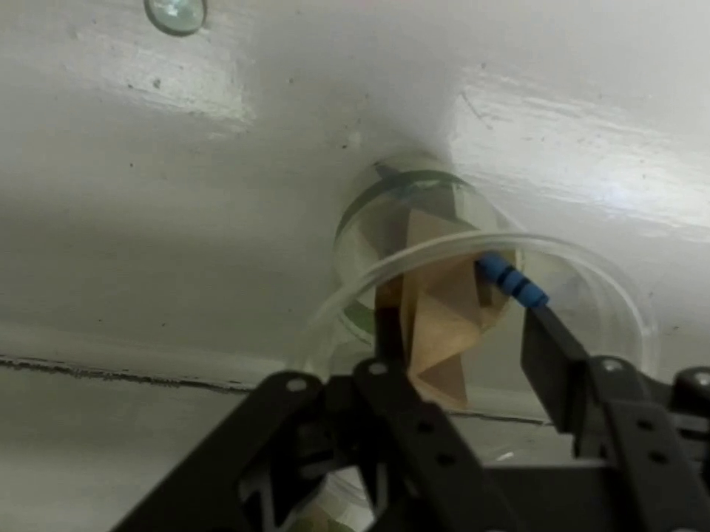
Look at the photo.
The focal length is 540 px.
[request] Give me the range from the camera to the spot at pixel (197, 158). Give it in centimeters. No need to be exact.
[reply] 21
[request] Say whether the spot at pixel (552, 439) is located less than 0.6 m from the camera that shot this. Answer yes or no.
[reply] yes
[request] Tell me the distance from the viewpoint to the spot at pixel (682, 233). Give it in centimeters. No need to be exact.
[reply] 25
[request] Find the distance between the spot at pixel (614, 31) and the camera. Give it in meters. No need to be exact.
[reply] 0.20
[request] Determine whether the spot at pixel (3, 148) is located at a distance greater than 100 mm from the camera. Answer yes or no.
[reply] yes
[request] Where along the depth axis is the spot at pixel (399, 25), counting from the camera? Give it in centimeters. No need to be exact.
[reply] 19
